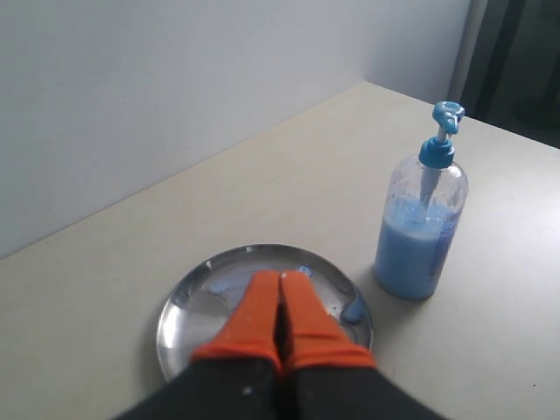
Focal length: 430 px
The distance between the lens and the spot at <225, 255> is 61.6 cm.
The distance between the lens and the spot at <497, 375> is 48.5 cm.
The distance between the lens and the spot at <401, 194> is 50.2 cm.
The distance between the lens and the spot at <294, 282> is 10.9 cm.
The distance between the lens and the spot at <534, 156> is 82.6 cm.
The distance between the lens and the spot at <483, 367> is 49.3 cm.
